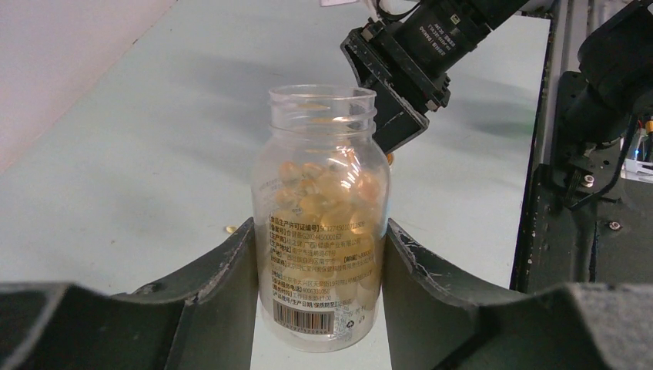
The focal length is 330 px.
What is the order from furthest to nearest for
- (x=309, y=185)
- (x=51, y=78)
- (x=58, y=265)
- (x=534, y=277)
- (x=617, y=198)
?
(x=51, y=78)
(x=58, y=265)
(x=617, y=198)
(x=534, y=277)
(x=309, y=185)

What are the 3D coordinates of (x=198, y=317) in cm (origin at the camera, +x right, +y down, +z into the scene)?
(-2.6, 2.7, 6.7)

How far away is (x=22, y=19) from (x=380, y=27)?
55.5 cm

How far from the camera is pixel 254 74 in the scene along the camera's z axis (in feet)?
1.803

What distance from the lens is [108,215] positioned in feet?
1.437

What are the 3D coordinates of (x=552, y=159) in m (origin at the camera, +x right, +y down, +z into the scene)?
(0.273, -0.031, 0.401)

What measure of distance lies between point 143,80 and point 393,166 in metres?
0.464

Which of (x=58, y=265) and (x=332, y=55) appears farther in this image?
(x=332, y=55)

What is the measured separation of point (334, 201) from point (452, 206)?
32.4 centimetres

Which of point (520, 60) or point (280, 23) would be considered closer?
point (520, 60)

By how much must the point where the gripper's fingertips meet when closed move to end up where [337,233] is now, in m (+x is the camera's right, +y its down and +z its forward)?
(0.004, -0.004, -0.045)

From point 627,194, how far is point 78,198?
69.2cm

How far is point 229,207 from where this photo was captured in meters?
0.423

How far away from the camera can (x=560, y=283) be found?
332 mm

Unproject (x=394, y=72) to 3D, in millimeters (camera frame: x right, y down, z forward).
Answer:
(55, -94, 275)

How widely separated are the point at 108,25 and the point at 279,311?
2.321 feet

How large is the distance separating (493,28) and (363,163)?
219mm

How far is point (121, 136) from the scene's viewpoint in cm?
51.2

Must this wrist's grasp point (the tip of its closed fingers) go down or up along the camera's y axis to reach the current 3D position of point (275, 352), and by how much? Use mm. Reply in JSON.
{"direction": "down", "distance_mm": 149}

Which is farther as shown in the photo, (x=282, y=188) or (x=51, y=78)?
(x=51, y=78)

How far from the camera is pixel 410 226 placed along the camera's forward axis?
385 mm

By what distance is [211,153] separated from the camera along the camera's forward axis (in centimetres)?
47.2

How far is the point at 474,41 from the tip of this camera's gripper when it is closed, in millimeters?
207

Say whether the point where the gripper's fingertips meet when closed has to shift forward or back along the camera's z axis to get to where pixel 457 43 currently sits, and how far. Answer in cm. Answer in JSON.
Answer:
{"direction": "forward", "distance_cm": 11.2}

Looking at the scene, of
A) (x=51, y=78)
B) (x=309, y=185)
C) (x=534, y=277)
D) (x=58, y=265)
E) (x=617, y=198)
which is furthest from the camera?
(x=51, y=78)

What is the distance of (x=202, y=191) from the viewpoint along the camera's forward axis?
440mm

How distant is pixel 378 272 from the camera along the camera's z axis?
121 millimetres
